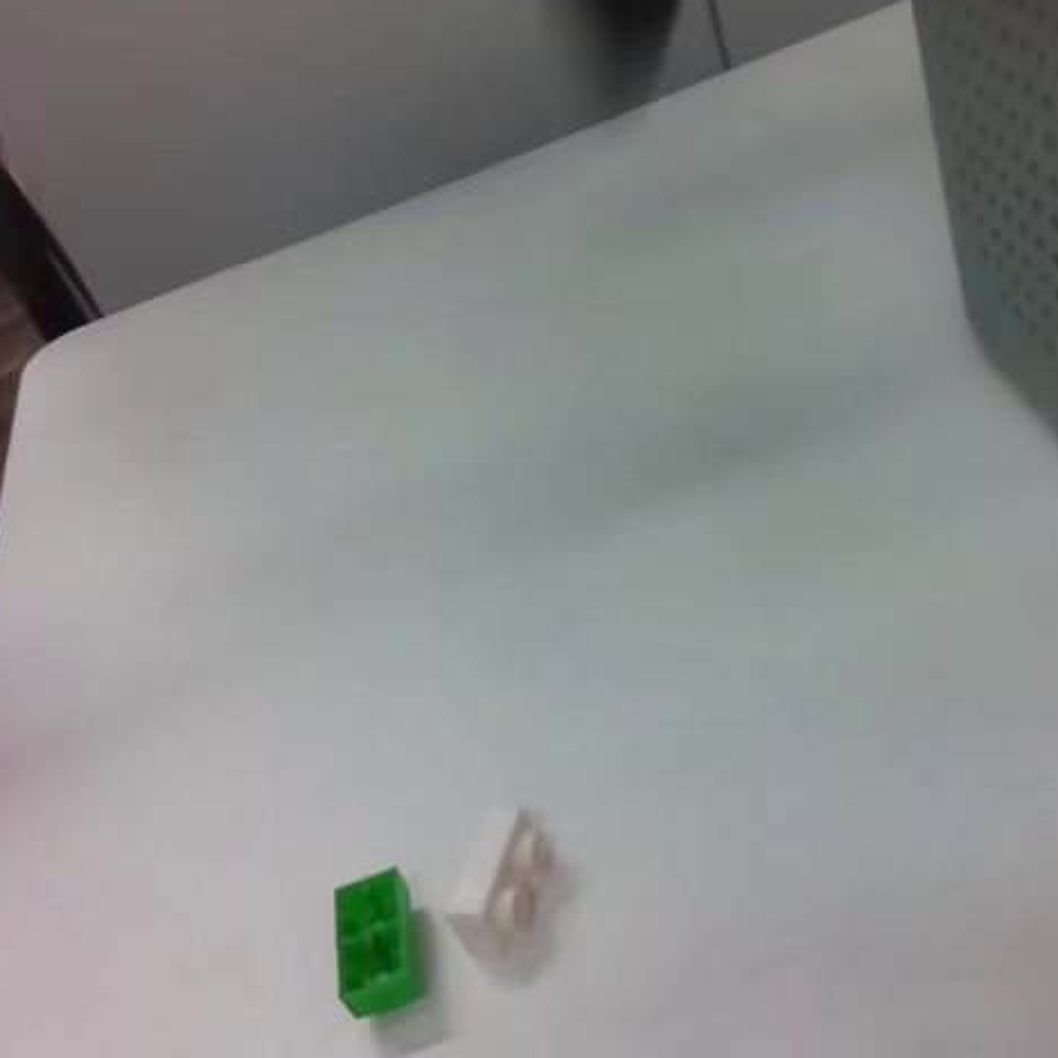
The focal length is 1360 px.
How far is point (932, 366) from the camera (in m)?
0.452
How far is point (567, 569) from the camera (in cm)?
42.4
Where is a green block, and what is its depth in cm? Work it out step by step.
Pixel: (380, 966)
Edge pixels: (366, 877), (384, 1011)
Apparent size = √((384 − 366)² + (1011 − 877)²) = 135 px
Physical size ≈ 3.2 cm
Depth = focal length × physical size / apparent size = 1360 × 3.2 / 135 = 32.2 cm
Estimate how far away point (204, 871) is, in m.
0.368
